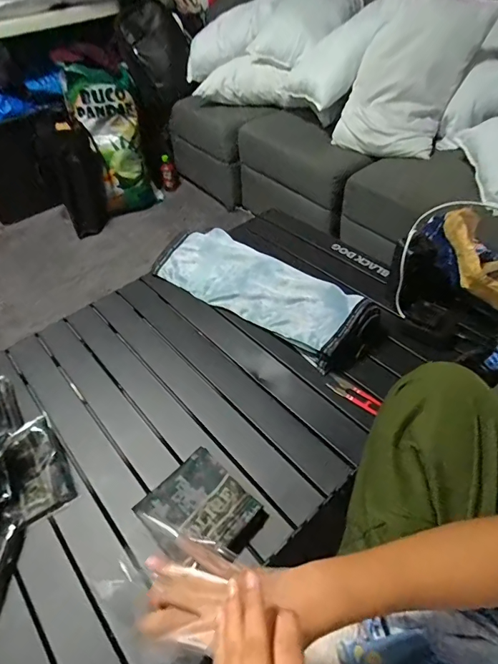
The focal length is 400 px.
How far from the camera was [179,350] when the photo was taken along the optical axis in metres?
0.730

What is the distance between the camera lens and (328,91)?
1.294m

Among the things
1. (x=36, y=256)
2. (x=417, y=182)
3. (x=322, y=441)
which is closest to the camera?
(x=322, y=441)

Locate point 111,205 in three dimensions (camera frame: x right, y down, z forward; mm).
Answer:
(-637, -584, 1842)

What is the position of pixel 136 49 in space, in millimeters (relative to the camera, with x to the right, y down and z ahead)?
(-459, -1153, 1623)

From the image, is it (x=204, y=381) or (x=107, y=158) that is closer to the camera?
(x=204, y=381)

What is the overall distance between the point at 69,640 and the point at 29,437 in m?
0.267

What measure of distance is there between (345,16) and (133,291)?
1.465 meters

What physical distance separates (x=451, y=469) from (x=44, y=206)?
199.3cm

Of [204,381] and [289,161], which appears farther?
[289,161]

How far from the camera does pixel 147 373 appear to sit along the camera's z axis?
695mm

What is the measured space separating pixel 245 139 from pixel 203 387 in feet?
3.819

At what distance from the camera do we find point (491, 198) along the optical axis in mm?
1021

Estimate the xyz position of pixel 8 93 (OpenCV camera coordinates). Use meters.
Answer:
(-0.957, -0.951, 1.588)

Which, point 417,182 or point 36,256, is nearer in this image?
point 417,182

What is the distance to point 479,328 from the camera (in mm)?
697

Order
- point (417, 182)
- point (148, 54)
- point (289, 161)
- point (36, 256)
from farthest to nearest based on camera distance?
point (36, 256) → point (148, 54) → point (289, 161) → point (417, 182)

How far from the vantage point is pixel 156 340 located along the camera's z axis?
0.744 meters

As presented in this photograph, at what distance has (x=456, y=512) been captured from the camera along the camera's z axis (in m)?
0.443

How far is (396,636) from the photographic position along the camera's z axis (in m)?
0.419

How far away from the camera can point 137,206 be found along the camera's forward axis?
186.4cm

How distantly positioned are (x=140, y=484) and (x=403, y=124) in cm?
123.7

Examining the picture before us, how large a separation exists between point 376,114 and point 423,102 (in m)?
0.133
